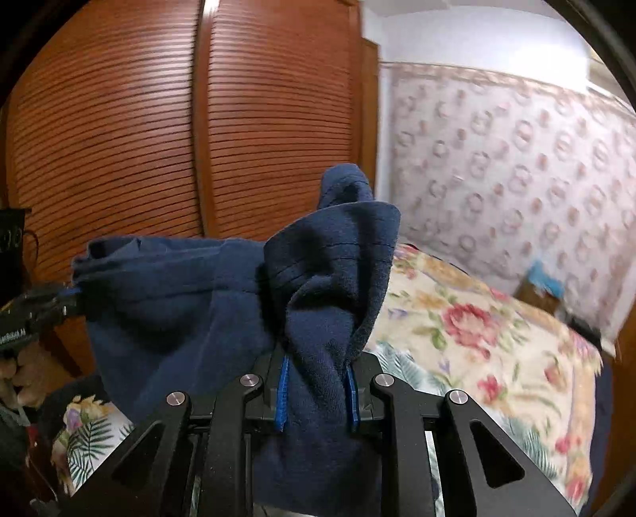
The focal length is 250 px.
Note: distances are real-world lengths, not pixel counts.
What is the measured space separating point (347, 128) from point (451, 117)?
99.7 centimetres

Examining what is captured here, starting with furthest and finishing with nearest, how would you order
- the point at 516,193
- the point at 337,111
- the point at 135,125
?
1. the point at 516,193
2. the point at 337,111
3. the point at 135,125

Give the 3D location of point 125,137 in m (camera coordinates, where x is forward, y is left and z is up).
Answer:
(0.462, 0.528, 0.379)

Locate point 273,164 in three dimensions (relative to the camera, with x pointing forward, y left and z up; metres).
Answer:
(0.832, 0.159, 0.396)

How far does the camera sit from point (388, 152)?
6.048ft

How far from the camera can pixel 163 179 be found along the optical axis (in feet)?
1.97

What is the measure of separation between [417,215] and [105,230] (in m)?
1.98

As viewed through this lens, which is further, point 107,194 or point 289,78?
point 289,78

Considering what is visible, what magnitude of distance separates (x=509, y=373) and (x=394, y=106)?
193.5 cm

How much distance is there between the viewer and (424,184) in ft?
5.68

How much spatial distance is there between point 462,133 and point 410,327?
1.42m

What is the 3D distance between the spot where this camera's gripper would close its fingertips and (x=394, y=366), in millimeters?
673

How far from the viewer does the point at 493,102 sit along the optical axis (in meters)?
1.05

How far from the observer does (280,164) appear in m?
0.85

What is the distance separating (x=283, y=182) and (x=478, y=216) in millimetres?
1390

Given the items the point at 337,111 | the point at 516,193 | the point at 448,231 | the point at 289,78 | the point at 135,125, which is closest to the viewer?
the point at 135,125

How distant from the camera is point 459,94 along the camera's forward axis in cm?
119.7

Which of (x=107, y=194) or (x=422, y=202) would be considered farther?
(x=422, y=202)

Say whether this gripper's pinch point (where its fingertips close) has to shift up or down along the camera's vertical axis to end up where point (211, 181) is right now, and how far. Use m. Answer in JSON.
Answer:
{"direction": "up", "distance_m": 0.331}

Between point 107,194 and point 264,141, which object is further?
point 264,141

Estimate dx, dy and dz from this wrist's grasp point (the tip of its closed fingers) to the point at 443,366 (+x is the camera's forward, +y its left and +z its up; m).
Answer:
(0.574, -0.396, -0.252)

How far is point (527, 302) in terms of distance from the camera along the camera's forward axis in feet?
3.79

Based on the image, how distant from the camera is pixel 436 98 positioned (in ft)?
4.39

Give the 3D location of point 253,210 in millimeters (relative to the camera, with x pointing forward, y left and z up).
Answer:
(856, 228, 232)

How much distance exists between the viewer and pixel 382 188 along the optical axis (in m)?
2.04

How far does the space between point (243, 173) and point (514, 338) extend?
1.20 m

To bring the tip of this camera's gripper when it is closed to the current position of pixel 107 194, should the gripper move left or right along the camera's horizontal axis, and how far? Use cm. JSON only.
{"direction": "left", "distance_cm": 58.8}
